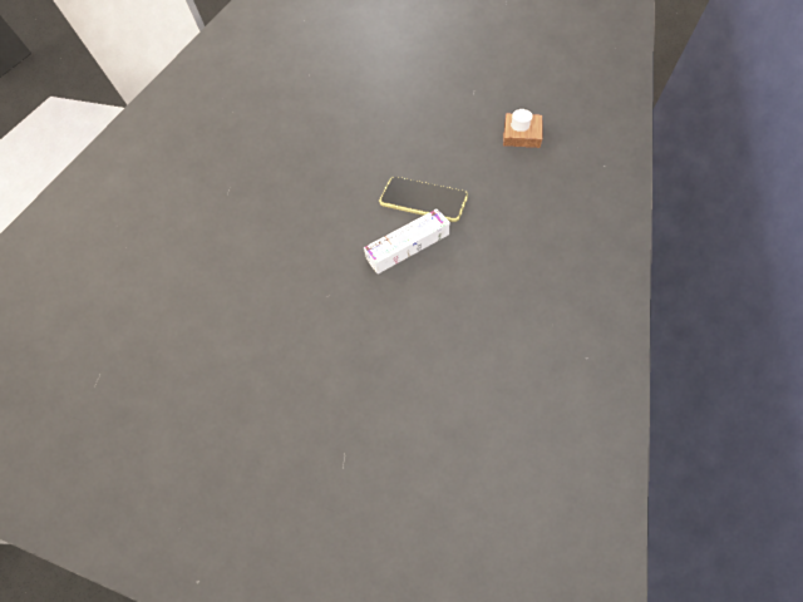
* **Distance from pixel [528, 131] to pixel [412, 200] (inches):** 10.4
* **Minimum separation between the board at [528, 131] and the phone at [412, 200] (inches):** 5.7
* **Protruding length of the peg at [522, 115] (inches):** 0.8
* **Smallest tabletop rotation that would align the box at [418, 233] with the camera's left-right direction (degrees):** 32
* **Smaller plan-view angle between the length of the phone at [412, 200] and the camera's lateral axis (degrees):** 20
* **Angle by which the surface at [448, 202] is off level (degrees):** 0
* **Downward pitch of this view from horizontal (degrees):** 60
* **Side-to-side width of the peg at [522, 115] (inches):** 1.3
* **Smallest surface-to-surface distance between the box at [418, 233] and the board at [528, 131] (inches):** 8.8
